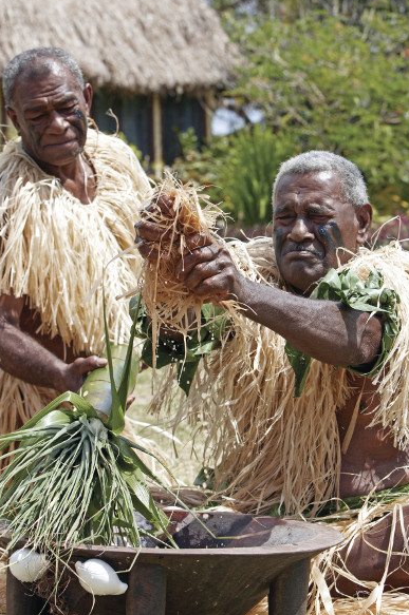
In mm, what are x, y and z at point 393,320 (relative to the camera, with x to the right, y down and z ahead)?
(485, 32, 2499)

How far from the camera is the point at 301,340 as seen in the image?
2.33 m

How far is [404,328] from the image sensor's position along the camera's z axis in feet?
8.35

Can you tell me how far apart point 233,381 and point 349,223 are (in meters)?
0.57

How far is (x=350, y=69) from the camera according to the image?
10689 mm

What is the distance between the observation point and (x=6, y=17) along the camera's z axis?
9.72 meters

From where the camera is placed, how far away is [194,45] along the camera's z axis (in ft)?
36.6

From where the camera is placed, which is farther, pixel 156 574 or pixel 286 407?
pixel 286 407

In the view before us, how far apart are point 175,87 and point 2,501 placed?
9126 millimetres

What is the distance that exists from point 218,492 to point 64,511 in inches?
32.2

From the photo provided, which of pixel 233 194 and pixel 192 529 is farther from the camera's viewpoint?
pixel 233 194

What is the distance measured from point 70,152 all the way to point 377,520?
1668mm

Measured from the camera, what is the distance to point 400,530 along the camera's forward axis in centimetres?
262

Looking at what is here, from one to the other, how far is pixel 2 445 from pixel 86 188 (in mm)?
1507

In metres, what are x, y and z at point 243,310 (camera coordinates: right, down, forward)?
(0.09, 0.01, 2.31)

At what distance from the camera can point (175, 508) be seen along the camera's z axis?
258 cm

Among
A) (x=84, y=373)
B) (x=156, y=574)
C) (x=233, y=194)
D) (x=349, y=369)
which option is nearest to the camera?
(x=156, y=574)

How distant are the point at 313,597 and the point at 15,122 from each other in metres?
2.02

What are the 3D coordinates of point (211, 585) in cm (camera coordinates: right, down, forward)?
(2, 59, 210)

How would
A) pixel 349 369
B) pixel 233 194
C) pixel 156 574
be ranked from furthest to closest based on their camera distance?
pixel 233 194, pixel 349 369, pixel 156 574

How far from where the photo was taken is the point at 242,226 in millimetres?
9260

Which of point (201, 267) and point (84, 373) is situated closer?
point (201, 267)

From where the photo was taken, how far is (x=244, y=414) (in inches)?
115
